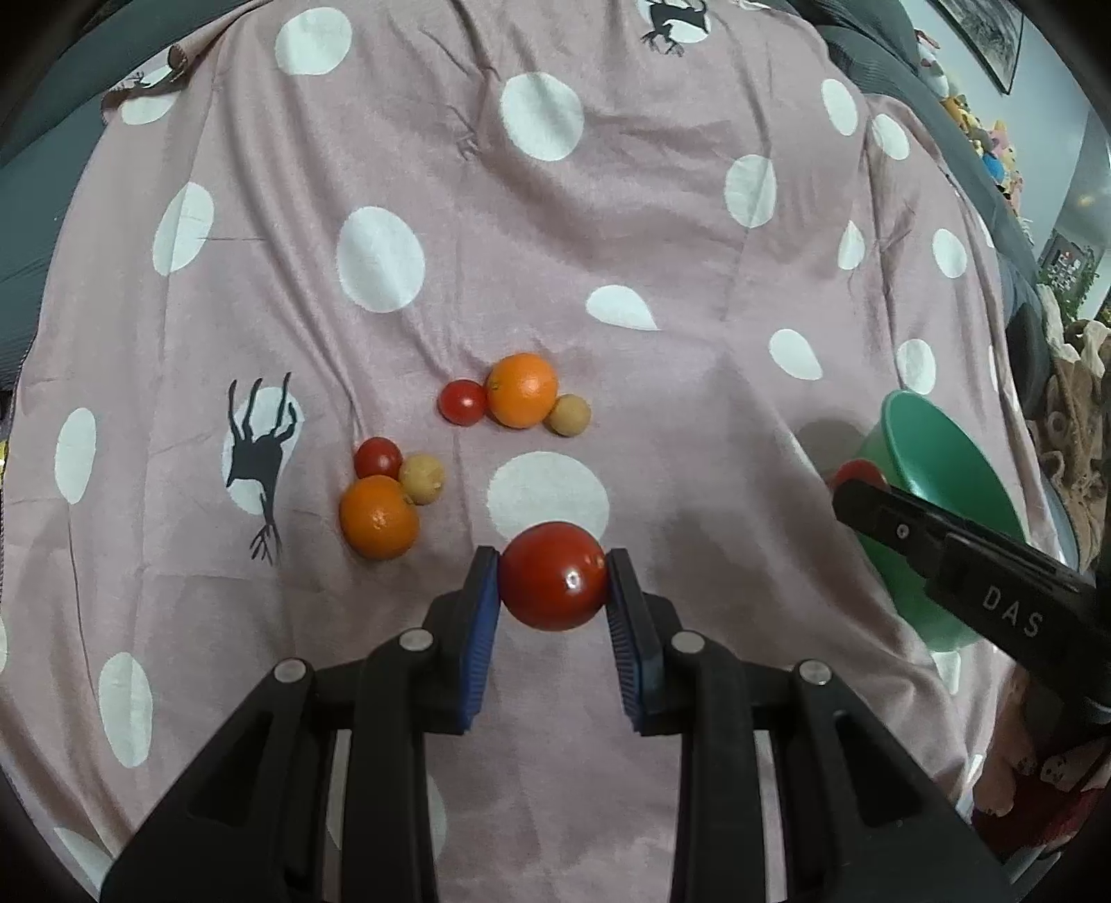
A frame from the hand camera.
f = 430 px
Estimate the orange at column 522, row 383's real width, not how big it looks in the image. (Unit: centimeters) 4.2 cm
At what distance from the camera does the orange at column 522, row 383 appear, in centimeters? 24.5 cm
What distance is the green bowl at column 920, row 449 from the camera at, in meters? 0.274 m
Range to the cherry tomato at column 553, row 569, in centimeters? 10.6 cm
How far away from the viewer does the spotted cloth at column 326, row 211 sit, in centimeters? 21.1 cm
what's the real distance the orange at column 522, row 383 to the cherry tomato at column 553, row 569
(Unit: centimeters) 15.7 cm
